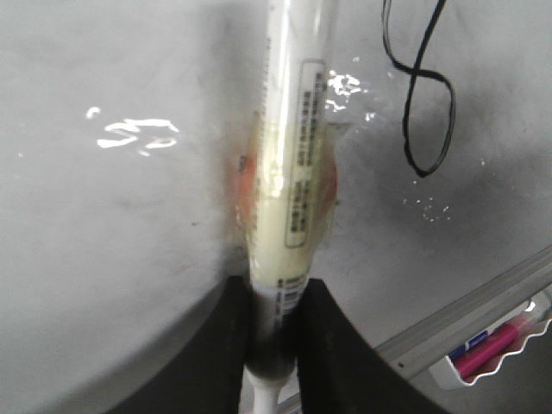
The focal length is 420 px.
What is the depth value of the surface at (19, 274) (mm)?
84 millimeters
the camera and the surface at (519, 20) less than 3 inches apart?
no
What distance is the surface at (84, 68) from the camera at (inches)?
3.4 inches
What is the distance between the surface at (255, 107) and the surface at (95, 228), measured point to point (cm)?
4.7 centimeters
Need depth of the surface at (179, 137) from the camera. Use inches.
3.9 inches
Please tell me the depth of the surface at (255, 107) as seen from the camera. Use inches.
4.3 inches
